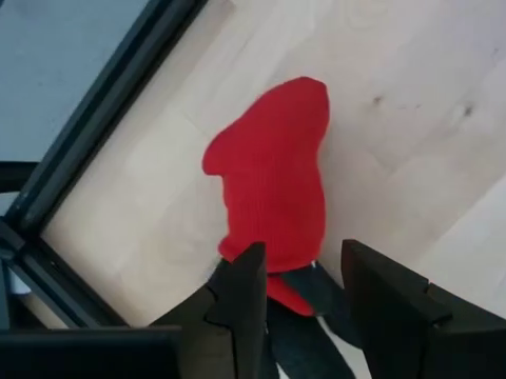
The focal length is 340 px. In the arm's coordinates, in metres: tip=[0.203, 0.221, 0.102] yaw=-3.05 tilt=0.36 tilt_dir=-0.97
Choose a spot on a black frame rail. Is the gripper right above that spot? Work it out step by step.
Black frame rail: pixel (88, 137)
Spot straight below the gripper: (311, 228)
Offset right in the picture ≈ -0.146 m
Offset up in the picture ≈ 0.051 m
Picture right, in the arm's axes = (cos(yaw), sin(yaw)) = (cos(-3.05), sin(-3.05)) = (-0.996, -0.091)
Picture up, in the arm's axes = (-sin(yaw), cos(yaw)) = (0.091, -0.996)
Move = offset right · picture right + offset up · picture up = -0.146 · (-0.996, -0.091) + 0.051 · (0.091, -0.996) = (0.150, -0.038) m
Goal = tip + move = (0.203, 0.221) + (0.150, -0.038) = (0.353, 0.183) m
Distance to move = √(0.150² + (-0.038)²) = 0.155 m
Lined up (within 0.02 m)? 0.155 ≥ 0.02, so no
